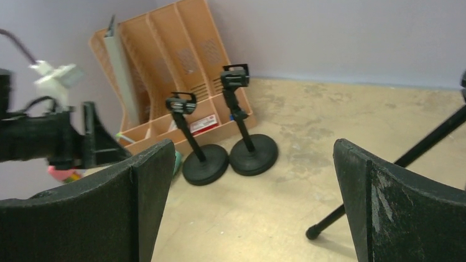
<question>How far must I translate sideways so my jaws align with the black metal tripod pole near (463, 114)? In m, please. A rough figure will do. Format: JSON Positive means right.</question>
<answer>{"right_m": 0.20}</answer>
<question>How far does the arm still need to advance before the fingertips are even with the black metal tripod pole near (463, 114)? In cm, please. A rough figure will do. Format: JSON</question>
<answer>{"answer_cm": 8}</answer>
